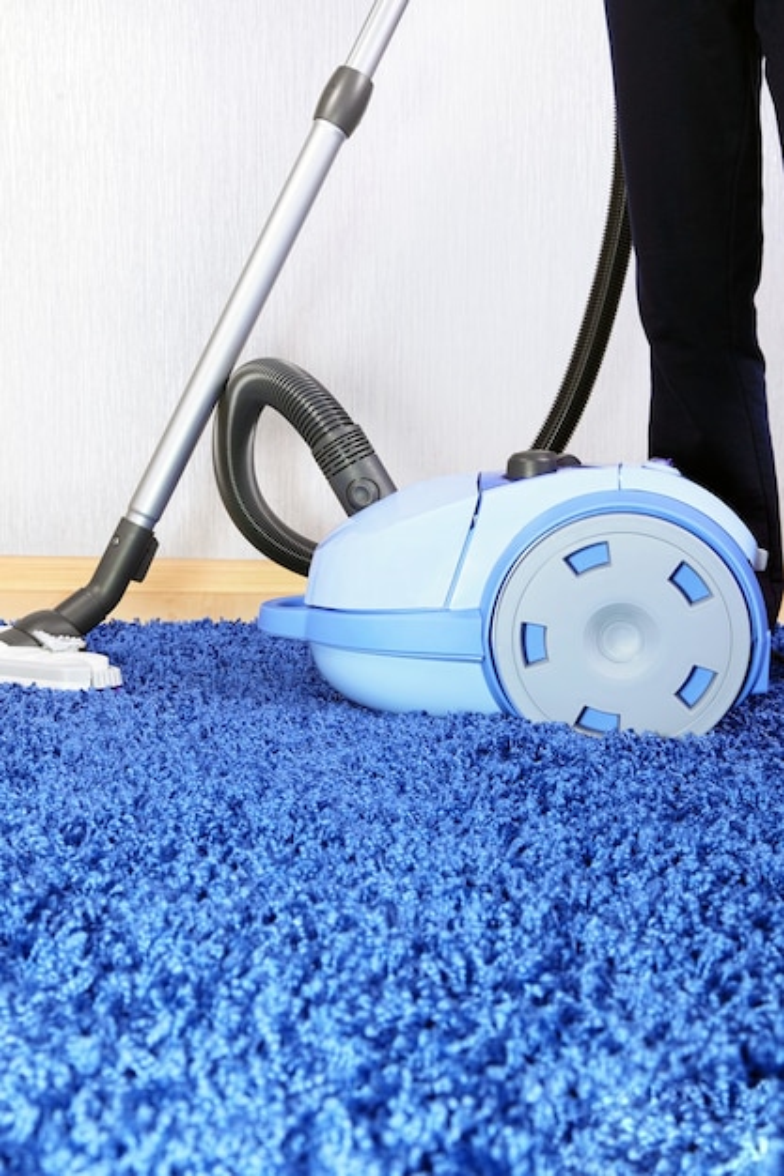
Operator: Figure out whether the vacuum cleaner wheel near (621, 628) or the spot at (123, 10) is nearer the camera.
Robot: vacuum cleaner wheel near (621, 628)
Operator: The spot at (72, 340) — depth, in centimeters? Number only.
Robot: 220.8
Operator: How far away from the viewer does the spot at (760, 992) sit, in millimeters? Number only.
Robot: 1053
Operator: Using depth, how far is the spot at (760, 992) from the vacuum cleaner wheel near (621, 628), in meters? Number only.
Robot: 0.474
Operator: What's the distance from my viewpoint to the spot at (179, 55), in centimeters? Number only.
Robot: 217.1
